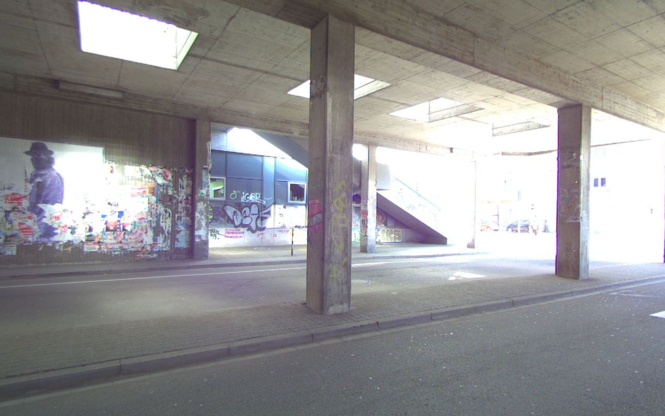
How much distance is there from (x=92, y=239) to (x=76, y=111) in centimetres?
352

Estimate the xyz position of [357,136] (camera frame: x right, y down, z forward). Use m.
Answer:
(1.05, -2.86, 15.74)

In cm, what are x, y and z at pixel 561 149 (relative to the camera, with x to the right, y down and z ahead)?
(562, -137, 935)

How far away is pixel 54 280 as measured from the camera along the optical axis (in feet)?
26.8

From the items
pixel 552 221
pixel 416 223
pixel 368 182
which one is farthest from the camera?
pixel 416 223

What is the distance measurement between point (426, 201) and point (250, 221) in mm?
9593

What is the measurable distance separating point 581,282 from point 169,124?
11983 mm

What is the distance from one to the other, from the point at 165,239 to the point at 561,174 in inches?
447

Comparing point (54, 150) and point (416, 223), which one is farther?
point (416, 223)

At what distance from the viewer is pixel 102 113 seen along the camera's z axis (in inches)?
429

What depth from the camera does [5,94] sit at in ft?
32.0

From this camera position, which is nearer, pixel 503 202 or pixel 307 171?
pixel 307 171

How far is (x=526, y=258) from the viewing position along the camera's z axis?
14.2 m

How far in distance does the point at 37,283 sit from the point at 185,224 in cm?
481

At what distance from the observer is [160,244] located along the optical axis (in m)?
11.7

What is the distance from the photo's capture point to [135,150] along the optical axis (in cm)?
1135

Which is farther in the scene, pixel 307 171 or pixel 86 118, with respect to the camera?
pixel 86 118

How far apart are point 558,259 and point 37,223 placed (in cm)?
1368

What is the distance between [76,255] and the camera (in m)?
10.5

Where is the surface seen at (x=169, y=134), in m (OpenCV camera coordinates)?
(-5.22, -2.27, 11.92)

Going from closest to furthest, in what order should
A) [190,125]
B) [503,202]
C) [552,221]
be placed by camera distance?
[552,221]
[190,125]
[503,202]

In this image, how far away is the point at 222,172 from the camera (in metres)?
16.3

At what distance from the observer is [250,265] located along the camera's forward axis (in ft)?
36.3
